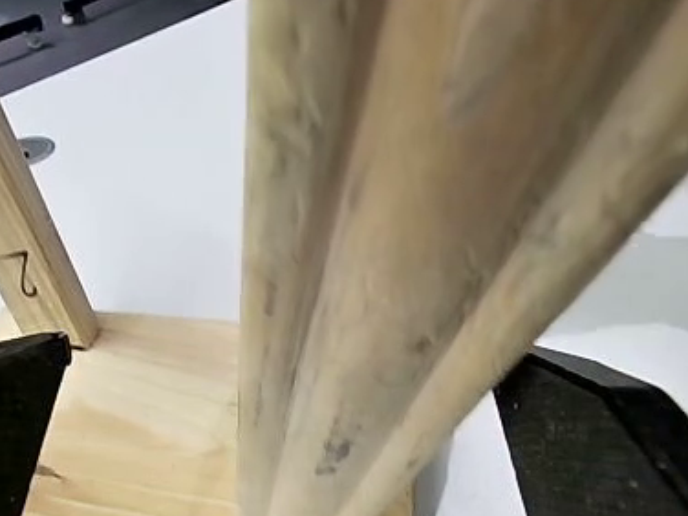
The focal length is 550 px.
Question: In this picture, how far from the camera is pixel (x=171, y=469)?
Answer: Approximately 22.7 cm

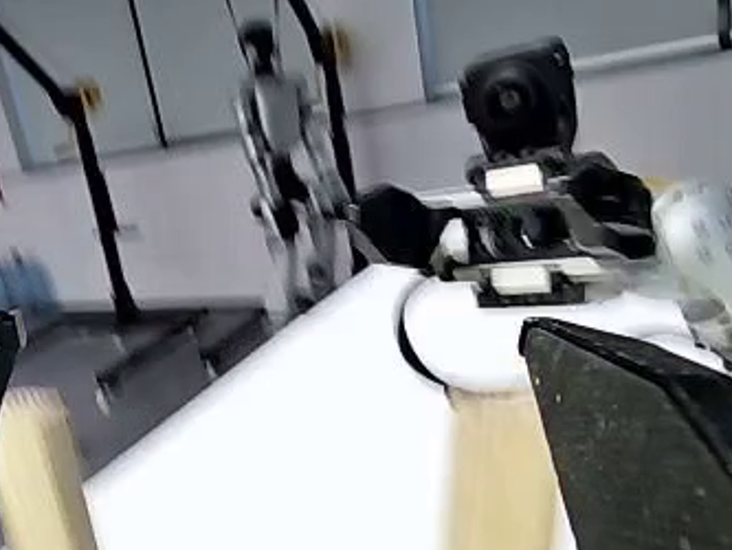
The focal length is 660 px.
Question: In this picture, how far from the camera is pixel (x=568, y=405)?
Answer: Approximately 9.0 cm

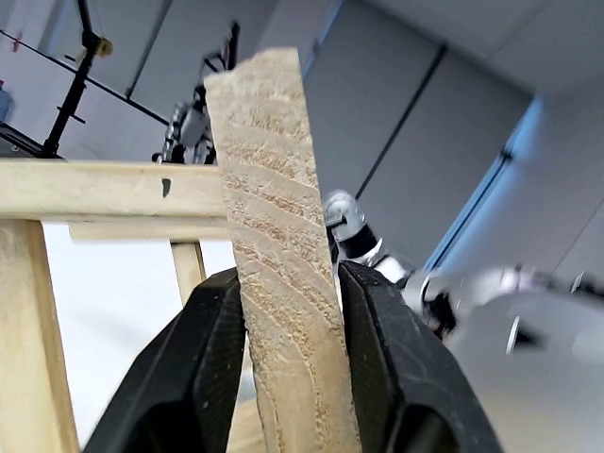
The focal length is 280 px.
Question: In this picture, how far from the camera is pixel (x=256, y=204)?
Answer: Approximately 8.6 cm

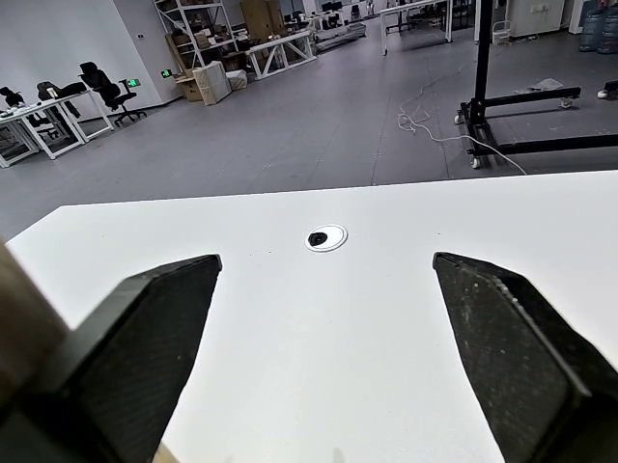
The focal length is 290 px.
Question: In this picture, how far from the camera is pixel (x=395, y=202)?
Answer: Approximately 40.1 cm

